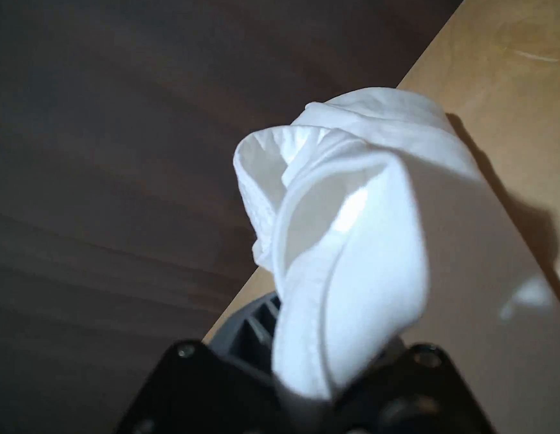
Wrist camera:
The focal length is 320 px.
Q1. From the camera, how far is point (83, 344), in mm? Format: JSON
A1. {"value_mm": 1028}

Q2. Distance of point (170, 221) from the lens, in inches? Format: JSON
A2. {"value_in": 33.7}

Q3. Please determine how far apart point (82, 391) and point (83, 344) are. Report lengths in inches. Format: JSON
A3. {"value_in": 13.7}

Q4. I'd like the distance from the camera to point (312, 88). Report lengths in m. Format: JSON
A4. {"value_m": 0.743}

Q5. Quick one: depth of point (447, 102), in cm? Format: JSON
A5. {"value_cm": 19.2}

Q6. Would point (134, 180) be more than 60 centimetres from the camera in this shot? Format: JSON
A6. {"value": true}

